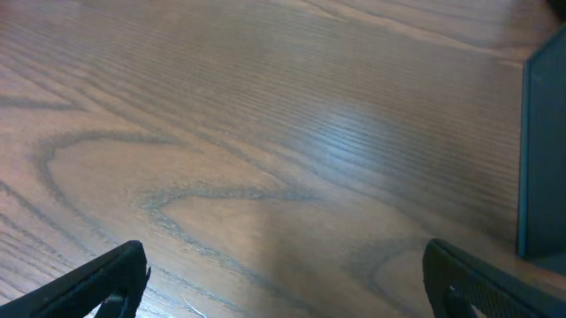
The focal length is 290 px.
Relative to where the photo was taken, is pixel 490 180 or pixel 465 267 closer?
pixel 465 267

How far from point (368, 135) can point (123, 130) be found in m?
0.18

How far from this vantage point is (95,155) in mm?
205

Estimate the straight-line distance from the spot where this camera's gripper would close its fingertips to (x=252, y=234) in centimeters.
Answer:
8.8

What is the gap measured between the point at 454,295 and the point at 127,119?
0.23 meters

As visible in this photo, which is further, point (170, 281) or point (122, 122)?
point (122, 122)

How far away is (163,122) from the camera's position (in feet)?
0.72

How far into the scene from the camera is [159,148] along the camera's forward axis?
0.21 m

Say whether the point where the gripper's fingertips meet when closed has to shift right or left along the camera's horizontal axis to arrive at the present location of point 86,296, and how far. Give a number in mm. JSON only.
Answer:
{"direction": "left", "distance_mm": 47}

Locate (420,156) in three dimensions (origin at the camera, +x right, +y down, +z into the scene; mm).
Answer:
(101, -1, 207)

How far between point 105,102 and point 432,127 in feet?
0.84

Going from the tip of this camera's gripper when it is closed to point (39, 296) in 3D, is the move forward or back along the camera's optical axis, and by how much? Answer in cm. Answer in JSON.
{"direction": "back", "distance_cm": 3.3}

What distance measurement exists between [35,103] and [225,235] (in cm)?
19.0

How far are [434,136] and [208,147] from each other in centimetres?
16.9

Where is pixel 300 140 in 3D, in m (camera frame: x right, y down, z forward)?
(0.015, -0.012, 0.212)

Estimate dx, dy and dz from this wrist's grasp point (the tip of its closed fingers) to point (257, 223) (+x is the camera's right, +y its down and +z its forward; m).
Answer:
(-0.014, 0.007, 0.089)

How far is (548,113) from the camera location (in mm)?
197

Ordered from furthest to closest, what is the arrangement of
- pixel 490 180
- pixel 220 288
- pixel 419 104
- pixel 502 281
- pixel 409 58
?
1. pixel 409 58
2. pixel 419 104
3. pixel 490 180
4. pixel 220 288
5. pixel 502 281

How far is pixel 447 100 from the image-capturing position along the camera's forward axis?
23.1 centimetres

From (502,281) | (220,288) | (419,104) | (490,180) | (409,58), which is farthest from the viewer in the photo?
(409,58)

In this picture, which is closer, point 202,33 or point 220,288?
point 220,288

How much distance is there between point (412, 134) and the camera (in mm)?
215

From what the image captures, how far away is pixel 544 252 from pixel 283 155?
0.536 feet

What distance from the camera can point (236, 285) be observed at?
166 mm

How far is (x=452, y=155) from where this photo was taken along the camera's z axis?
208mm

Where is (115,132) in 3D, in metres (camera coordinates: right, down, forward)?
(-0.124, -0.019, 0.214)

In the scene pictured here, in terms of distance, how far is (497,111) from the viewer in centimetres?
22.7
